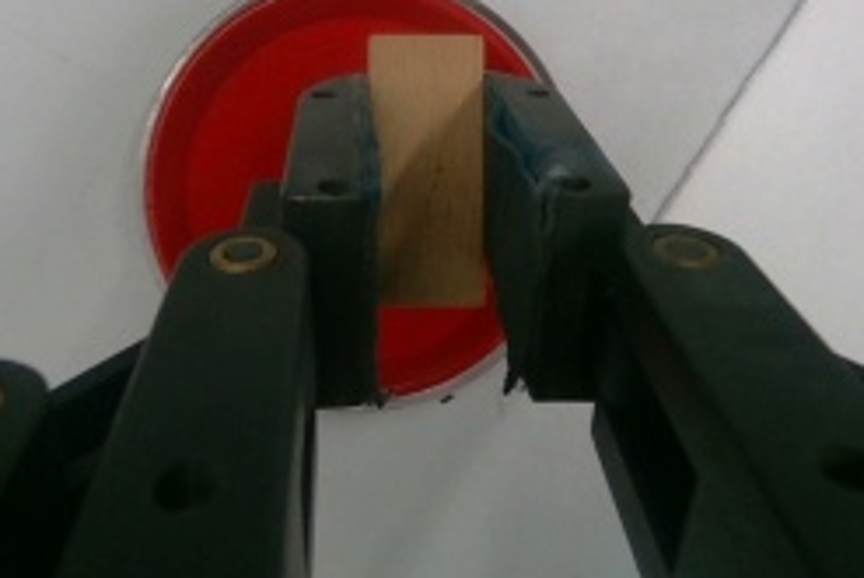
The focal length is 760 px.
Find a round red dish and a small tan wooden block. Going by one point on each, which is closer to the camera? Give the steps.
Round red dish: pixel (288, 40), depth ~ 13.7 cm
Small tan wooden block: pixel (425, 64), depth ~ 10.2 cm
Comparison: 10.2 < 13.7
Closer: small tan wooden block
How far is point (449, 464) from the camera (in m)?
0.149
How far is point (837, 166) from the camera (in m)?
0.143
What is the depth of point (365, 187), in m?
0.079
